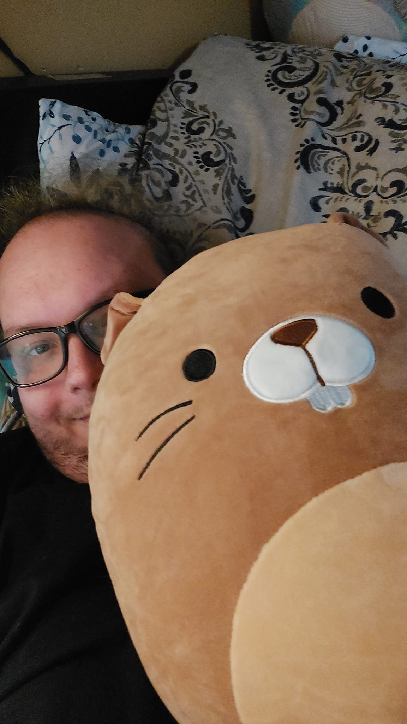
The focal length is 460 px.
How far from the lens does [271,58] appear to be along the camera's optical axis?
1092 millimetres

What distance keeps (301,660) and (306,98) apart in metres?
1.11

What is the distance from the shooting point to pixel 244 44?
1139 millimetres

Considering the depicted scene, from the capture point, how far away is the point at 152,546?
316 mm

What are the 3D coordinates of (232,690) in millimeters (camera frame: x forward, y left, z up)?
(287, -18, -204)

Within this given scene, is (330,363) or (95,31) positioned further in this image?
(95,31)

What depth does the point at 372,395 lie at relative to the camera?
0.31 metres

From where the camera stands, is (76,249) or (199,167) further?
(199,167)

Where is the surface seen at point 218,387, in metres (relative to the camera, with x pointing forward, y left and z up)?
(0.33, -0.01, -0.02)

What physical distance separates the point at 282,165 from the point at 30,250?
564mm

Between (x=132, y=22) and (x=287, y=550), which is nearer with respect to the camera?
(x=287, y=550)

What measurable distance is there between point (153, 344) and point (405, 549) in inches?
9.0

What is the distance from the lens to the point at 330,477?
0.28 metres

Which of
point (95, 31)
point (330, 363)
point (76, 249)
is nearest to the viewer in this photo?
point (330, 363)

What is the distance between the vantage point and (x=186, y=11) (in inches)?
52.6

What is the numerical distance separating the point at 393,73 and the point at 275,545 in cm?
113

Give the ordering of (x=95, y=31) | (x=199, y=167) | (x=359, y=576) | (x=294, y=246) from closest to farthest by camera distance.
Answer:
(x=359, y=576), (x=294, y=246), (x=199, y=167), (x=95, y=31)

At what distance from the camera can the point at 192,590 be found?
0.30 metres

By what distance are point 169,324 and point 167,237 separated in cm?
69

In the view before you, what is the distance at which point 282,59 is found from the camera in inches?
42.9

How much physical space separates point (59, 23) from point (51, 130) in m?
0.38

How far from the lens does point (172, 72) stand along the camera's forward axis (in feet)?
4.39

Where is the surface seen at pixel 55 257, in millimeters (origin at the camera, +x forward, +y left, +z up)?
(822, 263, 186)
